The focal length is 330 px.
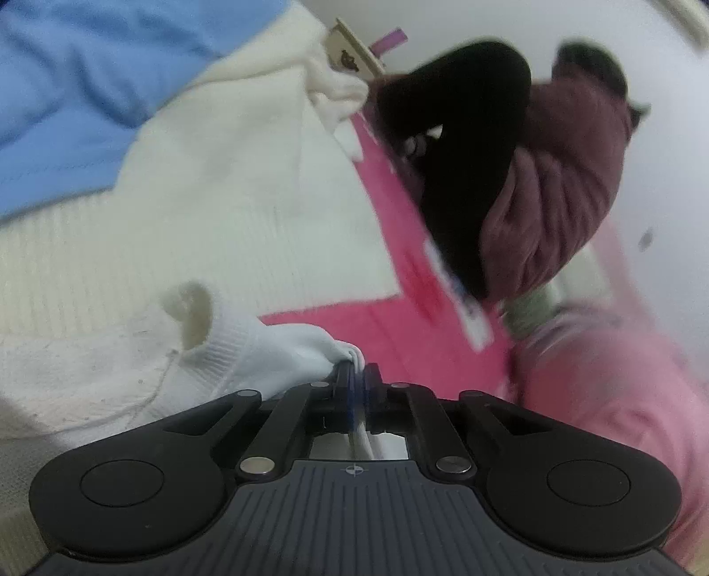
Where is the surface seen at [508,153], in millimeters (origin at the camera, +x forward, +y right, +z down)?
(502, 260, -244)

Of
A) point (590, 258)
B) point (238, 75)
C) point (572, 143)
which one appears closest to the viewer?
point (238, 75)

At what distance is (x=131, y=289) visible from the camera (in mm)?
103

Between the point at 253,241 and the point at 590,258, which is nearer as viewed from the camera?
the point at 253,241

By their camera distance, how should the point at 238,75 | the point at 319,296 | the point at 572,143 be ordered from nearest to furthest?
the point at 238,75 < the point at 319,296 < the point at 572,143

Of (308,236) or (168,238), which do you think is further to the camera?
(308,236)

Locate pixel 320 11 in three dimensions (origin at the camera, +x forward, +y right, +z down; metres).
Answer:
(1.019, -0.169, -1.193)

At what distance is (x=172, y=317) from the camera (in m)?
0.106

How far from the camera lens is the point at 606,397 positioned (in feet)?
0.987

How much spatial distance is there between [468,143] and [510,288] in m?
0.286

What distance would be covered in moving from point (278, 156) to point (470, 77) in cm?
42.1

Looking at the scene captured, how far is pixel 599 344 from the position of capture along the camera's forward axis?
0.424 m

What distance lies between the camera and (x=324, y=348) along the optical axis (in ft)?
0.417

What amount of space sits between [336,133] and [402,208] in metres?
0.224

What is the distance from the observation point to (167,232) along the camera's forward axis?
4.98 inches

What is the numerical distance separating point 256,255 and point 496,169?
1.610 ft

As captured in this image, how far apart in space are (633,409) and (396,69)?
1.406m

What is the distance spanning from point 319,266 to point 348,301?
3.7 cm

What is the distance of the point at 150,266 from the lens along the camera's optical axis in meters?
0.114

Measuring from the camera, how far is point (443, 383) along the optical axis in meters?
0.339

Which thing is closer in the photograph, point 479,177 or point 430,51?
point 479,177

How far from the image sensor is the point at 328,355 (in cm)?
12.9

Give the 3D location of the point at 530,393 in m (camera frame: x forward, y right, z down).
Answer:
(0.473, 0.278, 0.165)
